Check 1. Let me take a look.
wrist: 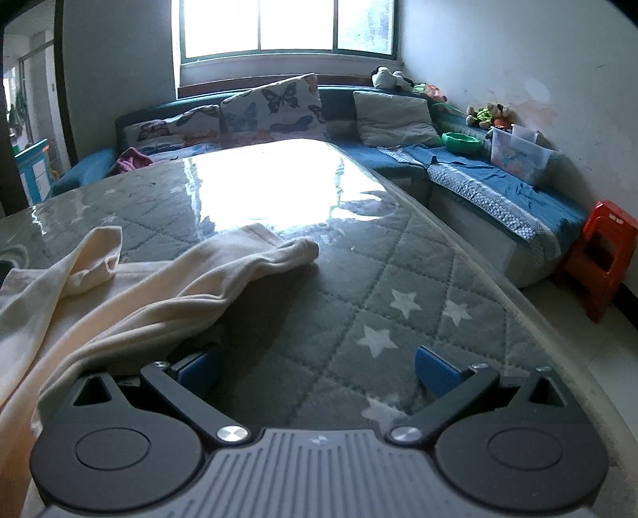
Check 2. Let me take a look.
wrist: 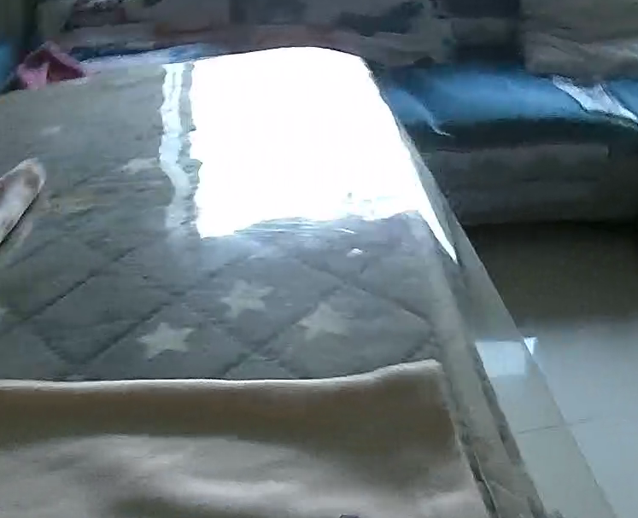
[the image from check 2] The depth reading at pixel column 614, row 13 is 178 cm.
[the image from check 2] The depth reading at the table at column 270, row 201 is 35 cm.
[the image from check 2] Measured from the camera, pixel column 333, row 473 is 18 cm away.
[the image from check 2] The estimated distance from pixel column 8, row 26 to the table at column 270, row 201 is 191 cm.
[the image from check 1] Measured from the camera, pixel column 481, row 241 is 121 cm away.
